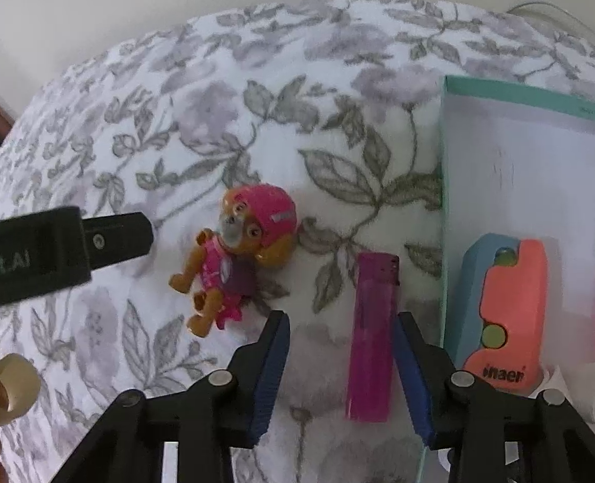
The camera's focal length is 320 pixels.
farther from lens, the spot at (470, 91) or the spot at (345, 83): the spot at (345, 83)
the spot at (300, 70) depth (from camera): 9.0 inches
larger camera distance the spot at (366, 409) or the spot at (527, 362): the spot at (366, 409)
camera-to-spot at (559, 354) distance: 4.2 inches
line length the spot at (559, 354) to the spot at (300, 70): 10.4 inches
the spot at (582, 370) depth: 3.9 inches
